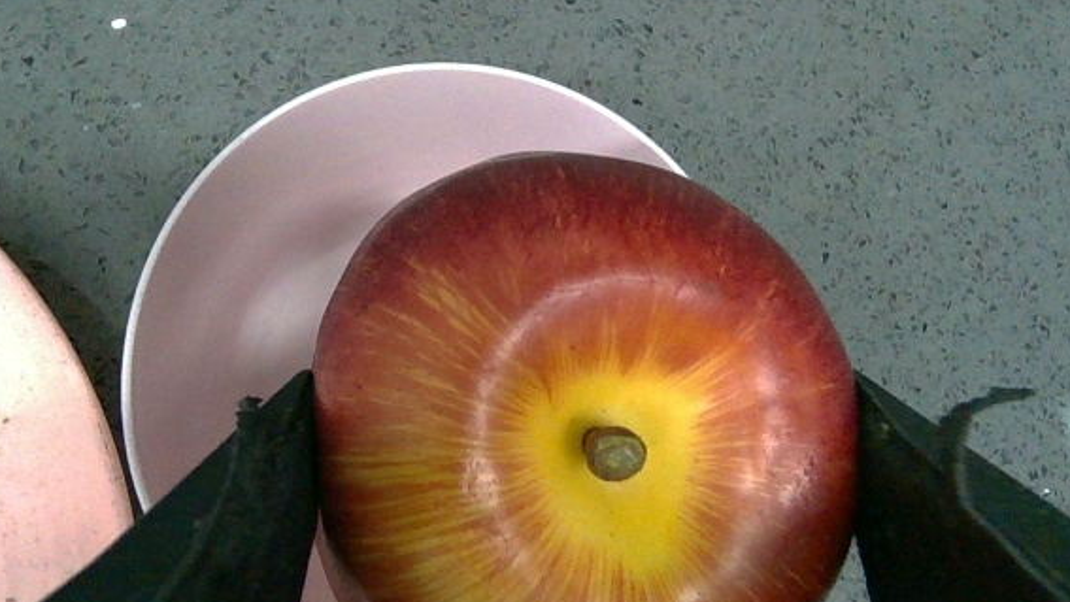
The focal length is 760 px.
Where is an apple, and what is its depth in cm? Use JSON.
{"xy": [585, 385], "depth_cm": 8.4}
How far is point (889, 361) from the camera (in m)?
0.212
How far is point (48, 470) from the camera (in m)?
0.136
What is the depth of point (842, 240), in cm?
22.0
